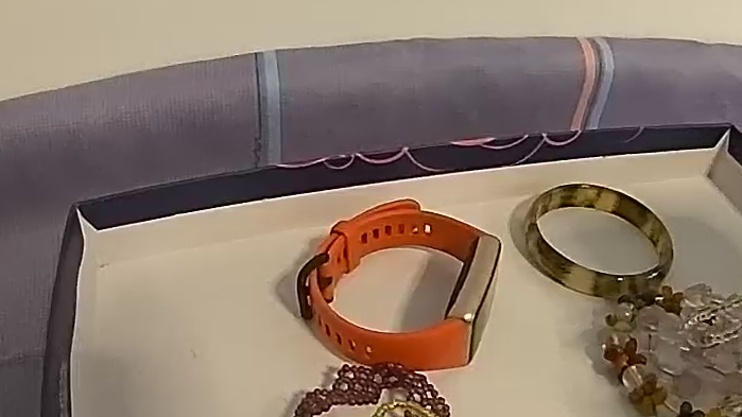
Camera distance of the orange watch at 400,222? Maybe 23.7 centimeters.
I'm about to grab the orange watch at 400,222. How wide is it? Around 6.1 centimeters across.
